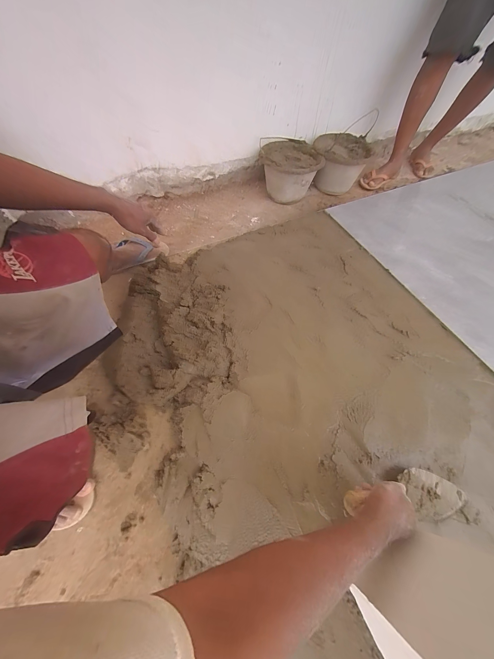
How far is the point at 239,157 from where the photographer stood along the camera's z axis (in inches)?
37.32

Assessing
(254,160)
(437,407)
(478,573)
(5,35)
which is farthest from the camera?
(254,160)

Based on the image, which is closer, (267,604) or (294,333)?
(267,604)

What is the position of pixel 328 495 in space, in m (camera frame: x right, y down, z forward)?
(0.163, 0.333, 0.463)

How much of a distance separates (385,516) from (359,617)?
23.5 cm

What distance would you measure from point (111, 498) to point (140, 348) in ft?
1.084

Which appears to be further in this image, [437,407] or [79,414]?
[437,407]

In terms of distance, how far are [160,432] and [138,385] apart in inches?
4.88

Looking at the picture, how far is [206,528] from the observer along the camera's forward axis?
43.8 centimetres

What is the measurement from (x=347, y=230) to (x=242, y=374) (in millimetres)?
684

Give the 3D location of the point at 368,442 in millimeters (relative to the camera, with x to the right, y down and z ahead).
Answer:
(275, 255, 522)

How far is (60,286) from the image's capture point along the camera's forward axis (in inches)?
13.72

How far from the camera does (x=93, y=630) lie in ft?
0.502

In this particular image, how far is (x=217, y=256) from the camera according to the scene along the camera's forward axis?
0.798 meters

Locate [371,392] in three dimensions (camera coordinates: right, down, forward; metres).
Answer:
(0.313, 0.158, 0.578)

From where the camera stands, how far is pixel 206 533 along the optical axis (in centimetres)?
43.3

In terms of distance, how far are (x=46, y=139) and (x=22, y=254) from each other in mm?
797

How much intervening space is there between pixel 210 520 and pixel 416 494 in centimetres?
40.6

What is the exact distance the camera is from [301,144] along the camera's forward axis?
0.943m

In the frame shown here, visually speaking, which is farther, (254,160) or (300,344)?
(254,160)

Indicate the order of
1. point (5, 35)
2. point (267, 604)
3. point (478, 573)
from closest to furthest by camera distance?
point (267, 604) < point (478, 573) < point (5, 35)

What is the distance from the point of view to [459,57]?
2.565 feet

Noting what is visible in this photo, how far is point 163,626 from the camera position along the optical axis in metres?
0.167
